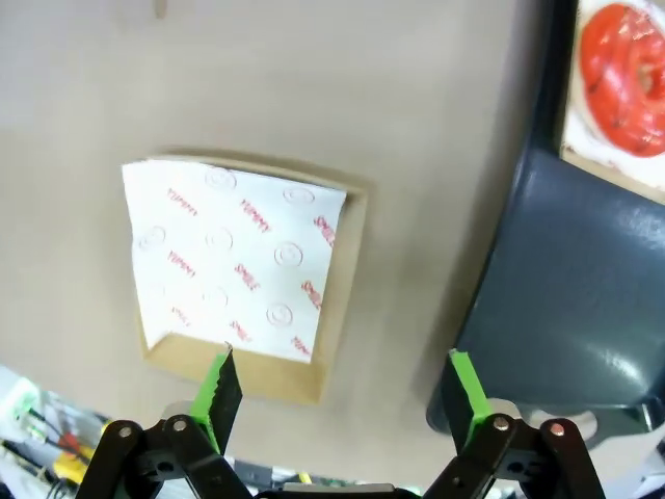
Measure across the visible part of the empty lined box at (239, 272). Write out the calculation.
Physical size: about 14.1 cm
Edges: (131, 254), (351, 291)
Apparent size = sqrt((351 - 131)^2 + (291 - 254)^2) = 223 px
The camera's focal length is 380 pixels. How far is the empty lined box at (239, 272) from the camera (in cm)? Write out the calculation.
Depth = focal length * physical size / apparent size = 380 * 14.1 / 223 = 24.0 cm
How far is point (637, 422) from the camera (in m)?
0.267
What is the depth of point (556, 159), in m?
0.199
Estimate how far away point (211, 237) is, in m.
0.228
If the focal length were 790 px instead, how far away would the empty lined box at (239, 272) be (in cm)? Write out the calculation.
Depth = focal length * physical size / apparent size = 790 * 14.1 / 223 = 50.0 cm
